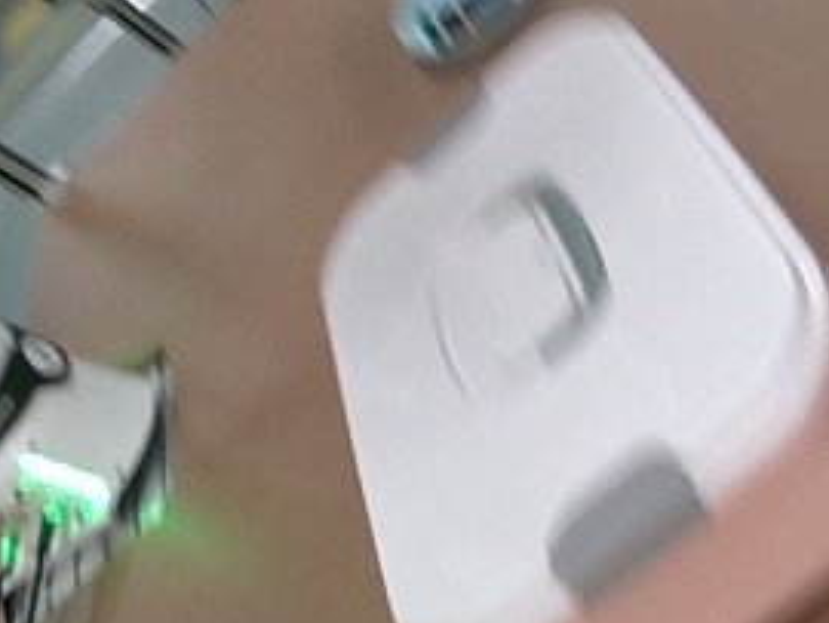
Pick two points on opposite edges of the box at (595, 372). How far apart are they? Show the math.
Actual size: about 23.0 cm
Endpoints: (376, 536), (790, 228)
Size in the image = sqrt((790 - 376)^2 + (536 - 228)^2) = 516 px
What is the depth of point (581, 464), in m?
0.481
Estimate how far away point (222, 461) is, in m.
0.954
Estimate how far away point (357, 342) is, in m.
0.636
